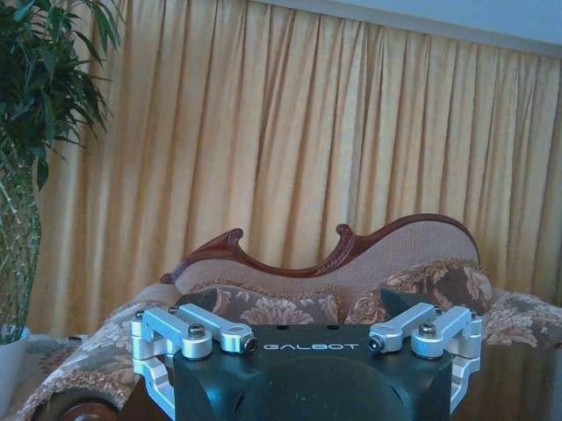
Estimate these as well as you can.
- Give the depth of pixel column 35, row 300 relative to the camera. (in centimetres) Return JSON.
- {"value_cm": 208.6}
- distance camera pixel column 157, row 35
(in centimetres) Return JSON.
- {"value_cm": 216.7}
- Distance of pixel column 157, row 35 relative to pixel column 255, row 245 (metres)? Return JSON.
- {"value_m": 1.472}
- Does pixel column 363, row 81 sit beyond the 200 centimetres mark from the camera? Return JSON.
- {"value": true}
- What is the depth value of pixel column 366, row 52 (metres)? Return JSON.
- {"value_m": 2.366}
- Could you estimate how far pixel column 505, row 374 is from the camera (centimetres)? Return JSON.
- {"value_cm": 51.9}
